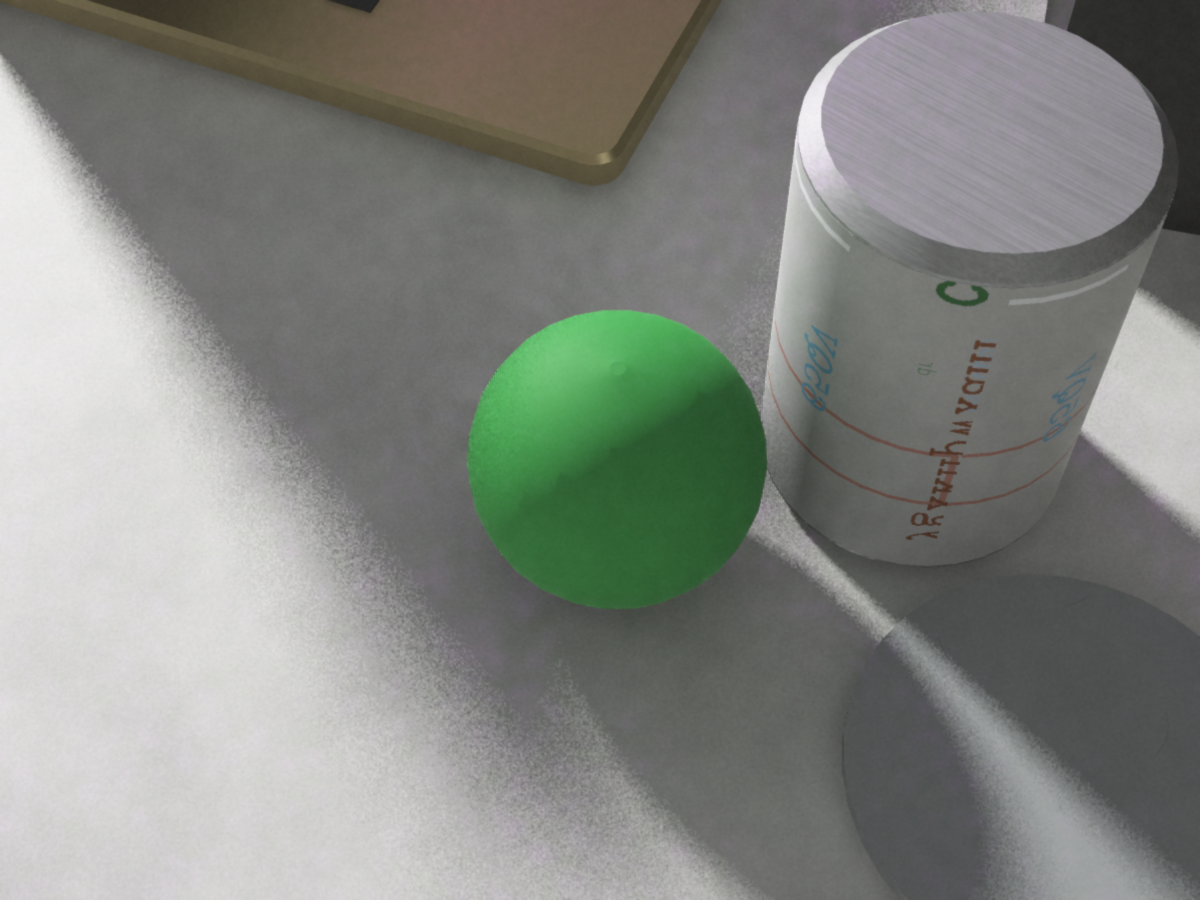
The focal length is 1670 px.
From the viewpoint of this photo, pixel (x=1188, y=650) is 38 centimeters away.
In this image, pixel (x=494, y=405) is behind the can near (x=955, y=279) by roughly 5 centimeters.
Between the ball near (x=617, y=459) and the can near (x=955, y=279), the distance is 8 centimeters.
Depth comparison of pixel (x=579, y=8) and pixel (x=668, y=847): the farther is pixel (x=579, y=8).
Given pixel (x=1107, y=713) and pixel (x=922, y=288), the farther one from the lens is pixel (x=1107, y=713).
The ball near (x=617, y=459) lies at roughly 34 centimeters from the camera.
